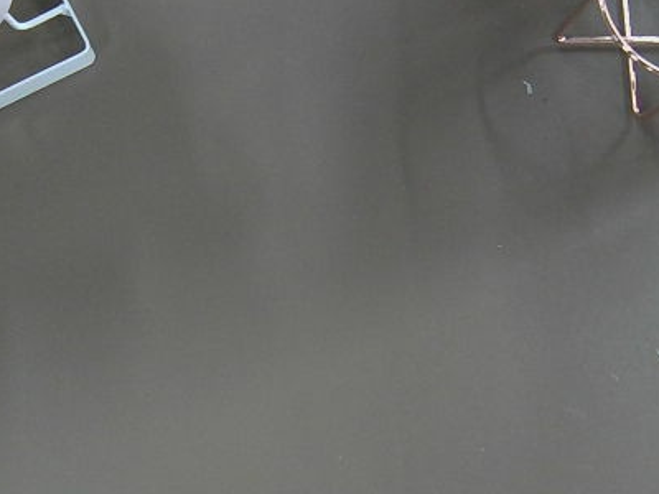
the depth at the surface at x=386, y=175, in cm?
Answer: It's about 40.1 cm away.
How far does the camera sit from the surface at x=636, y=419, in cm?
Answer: Somewhere near 39.4 cm.
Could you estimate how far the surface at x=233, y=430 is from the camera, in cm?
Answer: Its depth is about 37.3 cm.
